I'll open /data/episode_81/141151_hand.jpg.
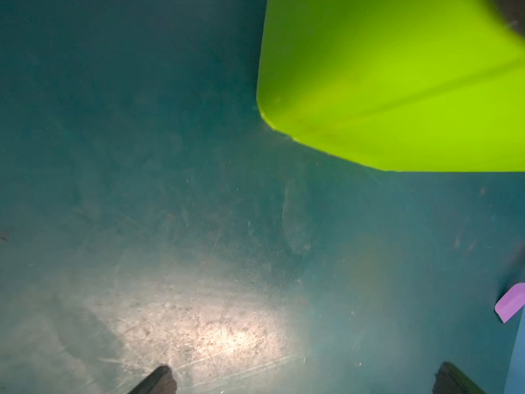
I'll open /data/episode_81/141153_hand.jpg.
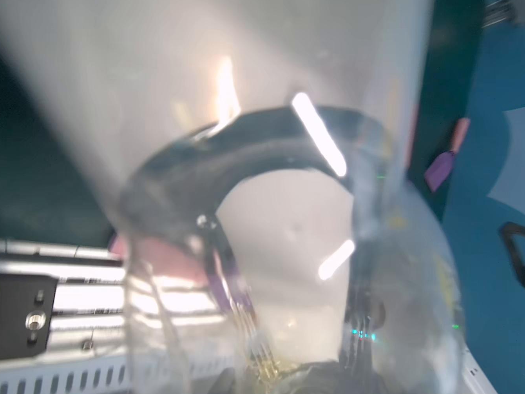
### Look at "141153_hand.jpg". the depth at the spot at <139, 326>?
Roughly 27.9 centimetres

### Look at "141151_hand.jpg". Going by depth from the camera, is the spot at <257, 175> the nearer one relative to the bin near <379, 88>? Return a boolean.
False

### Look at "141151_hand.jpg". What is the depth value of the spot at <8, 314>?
Roughly 21.6 centimetres

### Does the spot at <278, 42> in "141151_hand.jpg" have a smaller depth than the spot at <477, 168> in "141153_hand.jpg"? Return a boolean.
True

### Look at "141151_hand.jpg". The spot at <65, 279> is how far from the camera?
Roughly 22.6 centimetres

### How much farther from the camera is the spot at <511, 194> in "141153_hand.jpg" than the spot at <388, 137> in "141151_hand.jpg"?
37.2 centimetres

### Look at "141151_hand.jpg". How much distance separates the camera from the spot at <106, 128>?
Roughly 23.4 centimetres

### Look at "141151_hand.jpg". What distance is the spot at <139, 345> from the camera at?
Roughly 24.3 centimetres

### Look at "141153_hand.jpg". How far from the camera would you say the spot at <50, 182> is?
Roughly 26.6 centimetres

